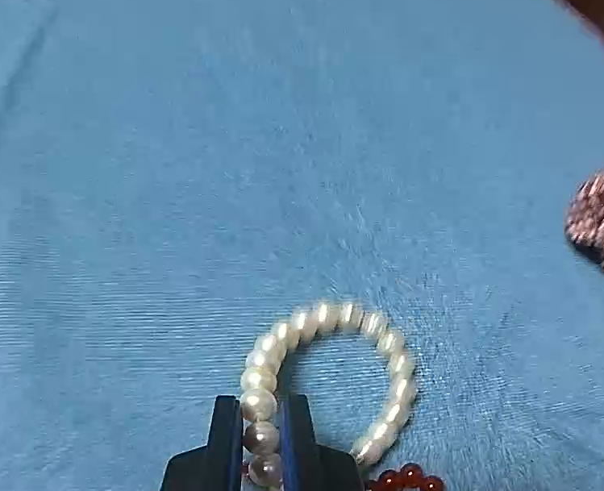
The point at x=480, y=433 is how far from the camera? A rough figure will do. It's about 16 cm away.
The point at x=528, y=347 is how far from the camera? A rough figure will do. It's about 19 cm away.
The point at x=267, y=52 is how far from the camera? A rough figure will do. It's about 28 cm away.
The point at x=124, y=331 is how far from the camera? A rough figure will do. It's about 16 cm away.
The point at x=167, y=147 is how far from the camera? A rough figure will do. It's about 21 cm away.
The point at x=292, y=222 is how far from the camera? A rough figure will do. It's about 20 cm away.
